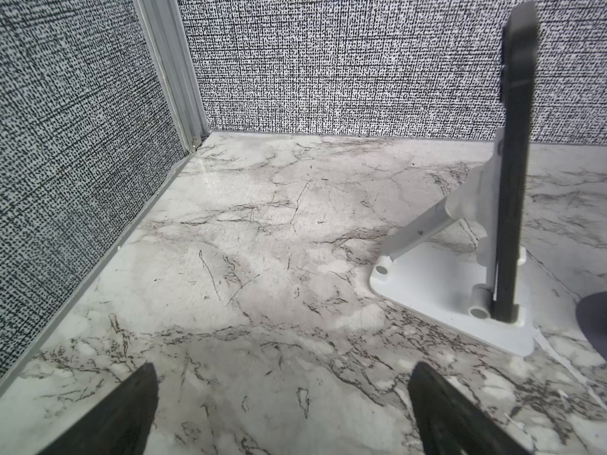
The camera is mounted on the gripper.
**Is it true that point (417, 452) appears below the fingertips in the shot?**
yes

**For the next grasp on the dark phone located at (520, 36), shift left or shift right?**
right

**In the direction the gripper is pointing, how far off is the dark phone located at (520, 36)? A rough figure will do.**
0.04 metres

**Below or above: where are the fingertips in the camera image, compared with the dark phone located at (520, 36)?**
below

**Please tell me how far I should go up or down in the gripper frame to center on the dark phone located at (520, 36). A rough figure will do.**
up 0.10 metres

